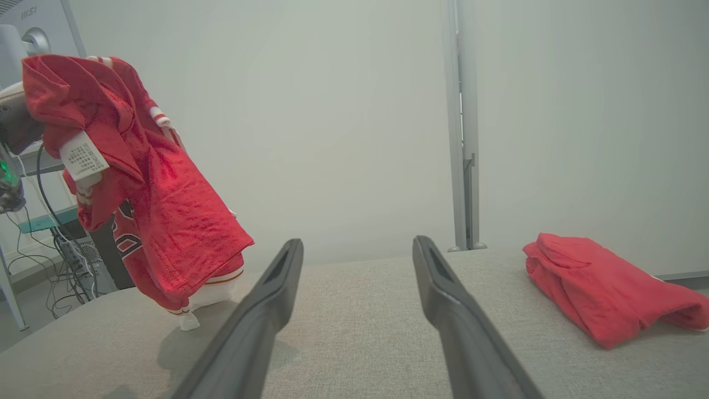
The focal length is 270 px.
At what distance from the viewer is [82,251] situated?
4.156 ft

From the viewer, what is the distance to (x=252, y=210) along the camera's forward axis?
2.752 feet

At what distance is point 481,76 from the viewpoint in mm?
656

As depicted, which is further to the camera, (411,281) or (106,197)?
(411,281)

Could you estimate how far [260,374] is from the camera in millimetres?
69

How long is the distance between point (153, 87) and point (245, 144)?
0.960 feet

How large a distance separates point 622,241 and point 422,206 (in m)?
0.574

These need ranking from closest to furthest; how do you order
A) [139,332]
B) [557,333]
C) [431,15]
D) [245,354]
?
[245,354], [557,333], [139,332], [431,15]

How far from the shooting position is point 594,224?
29.13 inches

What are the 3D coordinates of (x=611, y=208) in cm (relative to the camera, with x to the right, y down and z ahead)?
(69.6, -4.1, 71.9)

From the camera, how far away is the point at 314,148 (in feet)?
2.481

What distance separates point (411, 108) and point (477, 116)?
0.167m

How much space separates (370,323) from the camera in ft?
1.130

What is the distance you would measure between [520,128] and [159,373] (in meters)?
0.856

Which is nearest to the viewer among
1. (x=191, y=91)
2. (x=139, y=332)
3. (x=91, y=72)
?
(x=91, y=72)

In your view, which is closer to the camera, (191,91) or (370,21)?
(370,21)

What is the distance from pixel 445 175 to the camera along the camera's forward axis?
74.3cm

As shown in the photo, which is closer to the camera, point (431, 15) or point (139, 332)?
point (139, 332)

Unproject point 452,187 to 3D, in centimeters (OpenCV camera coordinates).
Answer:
(26.9, -10.0, 75.1)

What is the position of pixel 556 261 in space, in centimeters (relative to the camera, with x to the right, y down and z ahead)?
(24.4, 4.5, 32.5)

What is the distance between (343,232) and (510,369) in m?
0.774

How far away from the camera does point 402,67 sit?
66.7 centimetres

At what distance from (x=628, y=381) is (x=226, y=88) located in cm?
91.4
